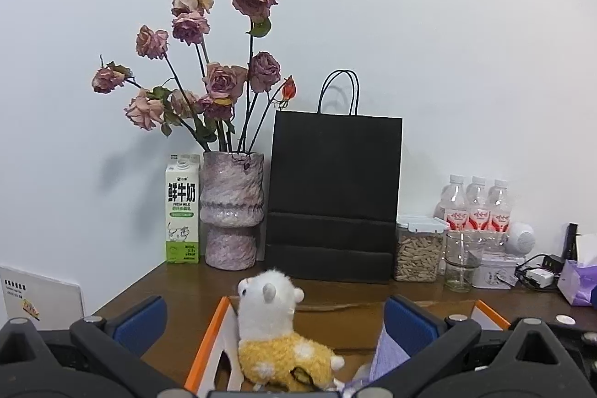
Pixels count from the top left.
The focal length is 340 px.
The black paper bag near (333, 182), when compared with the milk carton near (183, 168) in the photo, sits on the right.
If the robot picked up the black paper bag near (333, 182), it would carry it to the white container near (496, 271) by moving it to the right in the frame.
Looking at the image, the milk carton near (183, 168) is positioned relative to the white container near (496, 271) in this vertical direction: up.
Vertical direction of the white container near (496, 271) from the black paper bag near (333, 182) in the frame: down
